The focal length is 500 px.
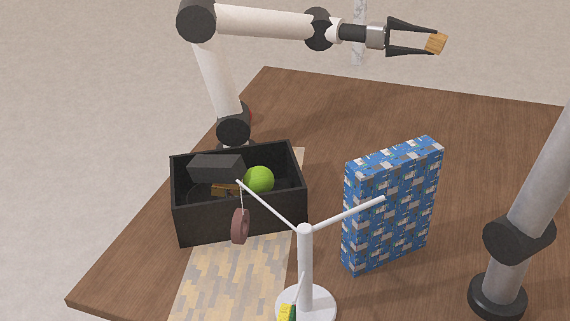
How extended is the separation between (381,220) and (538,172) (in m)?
0.316

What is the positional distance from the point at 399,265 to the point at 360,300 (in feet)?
0.427

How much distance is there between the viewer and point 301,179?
113.7 centimetres

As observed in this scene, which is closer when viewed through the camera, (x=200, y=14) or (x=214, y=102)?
(x=200, y=14)

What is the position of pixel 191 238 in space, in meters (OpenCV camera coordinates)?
(-0.212, 0.176, 1.131)

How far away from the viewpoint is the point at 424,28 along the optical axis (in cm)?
124.2

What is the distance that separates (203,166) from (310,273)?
38.5 centimetres

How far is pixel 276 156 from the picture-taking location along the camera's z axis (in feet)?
4.213

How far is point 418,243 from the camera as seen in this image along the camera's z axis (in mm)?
1106

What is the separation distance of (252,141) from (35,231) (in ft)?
5.056

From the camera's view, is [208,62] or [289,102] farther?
[289,102]

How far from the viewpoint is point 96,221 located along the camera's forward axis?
2.454 m

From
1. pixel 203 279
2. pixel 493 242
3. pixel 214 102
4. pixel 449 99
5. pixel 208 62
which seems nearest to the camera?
pixel 493 242

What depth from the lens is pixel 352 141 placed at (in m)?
1.463

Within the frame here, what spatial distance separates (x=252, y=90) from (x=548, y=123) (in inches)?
37.03

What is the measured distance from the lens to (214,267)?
109.4cm

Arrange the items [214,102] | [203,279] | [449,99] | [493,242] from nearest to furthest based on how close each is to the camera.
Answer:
[493,242] → [203,279] → [214,102] → [449,99]

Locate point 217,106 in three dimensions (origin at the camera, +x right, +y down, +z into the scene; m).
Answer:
(-0.172, -0.138, 1.282)

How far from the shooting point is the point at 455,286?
3.392 feet

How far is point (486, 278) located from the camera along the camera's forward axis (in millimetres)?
953

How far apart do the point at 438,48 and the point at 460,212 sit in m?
0.405

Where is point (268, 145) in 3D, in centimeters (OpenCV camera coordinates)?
(-4.2, -3.8, 125.9)

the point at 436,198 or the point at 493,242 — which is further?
the point at 436,198
